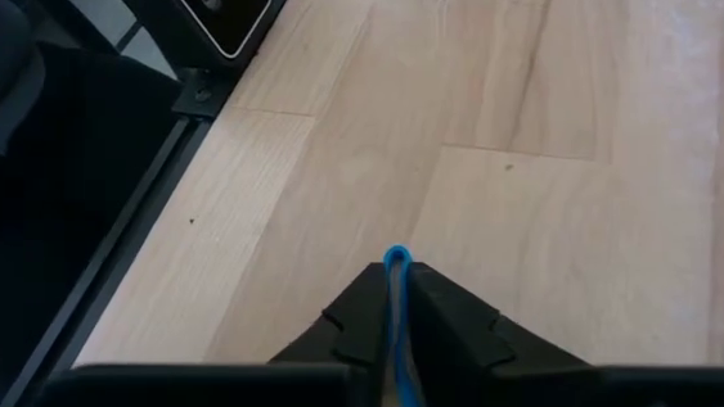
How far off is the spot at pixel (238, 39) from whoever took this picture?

6.0 in.

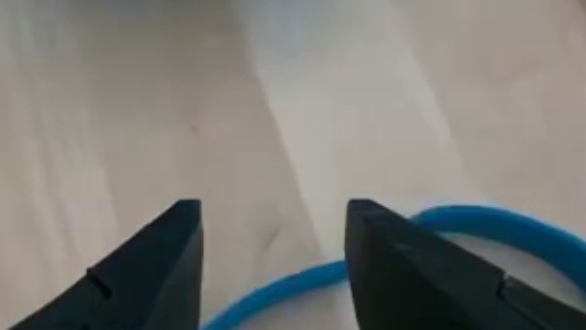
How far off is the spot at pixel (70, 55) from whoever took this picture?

6.7 in.

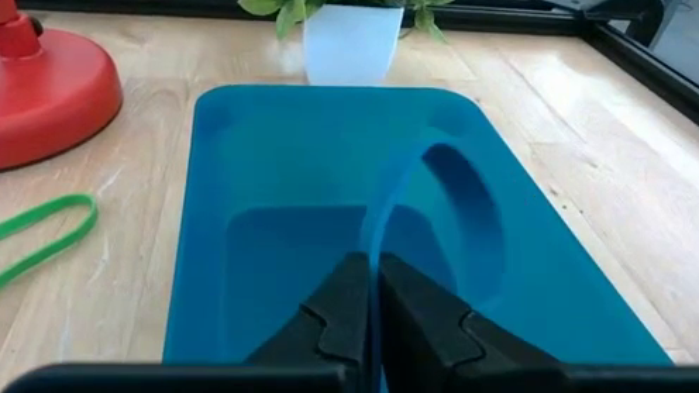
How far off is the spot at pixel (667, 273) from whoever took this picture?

9.6 in.

